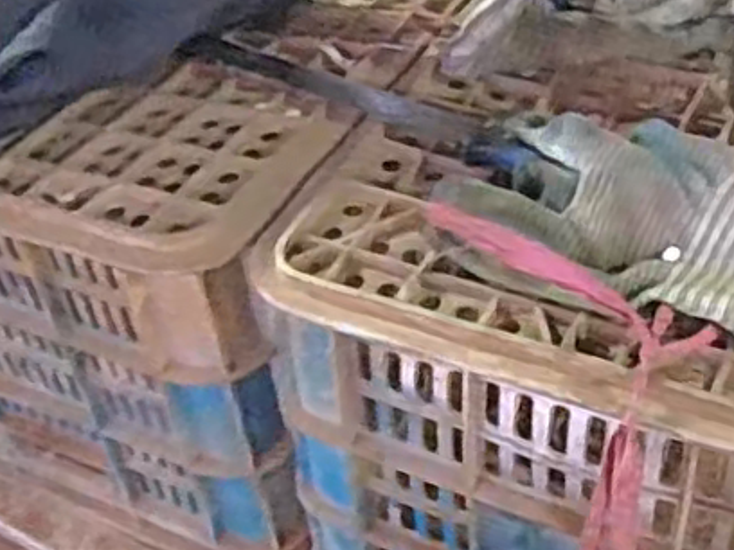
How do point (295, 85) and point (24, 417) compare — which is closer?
point (295, 85)

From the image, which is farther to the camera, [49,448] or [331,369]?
[49,448]

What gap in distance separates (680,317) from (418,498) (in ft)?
0.577

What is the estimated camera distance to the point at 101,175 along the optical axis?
568 millimetres

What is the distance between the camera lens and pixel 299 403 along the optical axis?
1.776 ft

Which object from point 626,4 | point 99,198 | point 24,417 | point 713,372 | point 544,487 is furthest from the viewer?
point 24,417

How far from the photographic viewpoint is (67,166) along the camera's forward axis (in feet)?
1.890

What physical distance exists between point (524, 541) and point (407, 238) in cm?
16.0

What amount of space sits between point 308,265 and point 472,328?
3.46 inches

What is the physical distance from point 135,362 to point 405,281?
0.190 m

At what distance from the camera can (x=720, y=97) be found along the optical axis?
0.569 meters

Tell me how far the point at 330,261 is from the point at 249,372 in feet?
0.354

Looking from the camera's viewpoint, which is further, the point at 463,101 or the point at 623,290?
the point at 463,101

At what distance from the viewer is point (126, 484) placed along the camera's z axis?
699 mm

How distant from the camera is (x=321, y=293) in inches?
18.69

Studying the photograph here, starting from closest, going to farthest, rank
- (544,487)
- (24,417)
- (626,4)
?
(544,487)
(626,4)
(24,417)

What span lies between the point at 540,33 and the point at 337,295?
21.7 cm

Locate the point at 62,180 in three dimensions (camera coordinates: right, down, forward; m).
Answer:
(-0.165, -0.051, 0.566)

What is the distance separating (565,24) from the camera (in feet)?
1.917

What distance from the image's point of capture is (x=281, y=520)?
0.663 meters

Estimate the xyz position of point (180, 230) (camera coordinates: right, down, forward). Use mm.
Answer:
(-94, -22, 527)

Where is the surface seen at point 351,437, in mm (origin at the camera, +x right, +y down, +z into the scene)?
(-8, 81, 521)

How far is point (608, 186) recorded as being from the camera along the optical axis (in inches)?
18.38
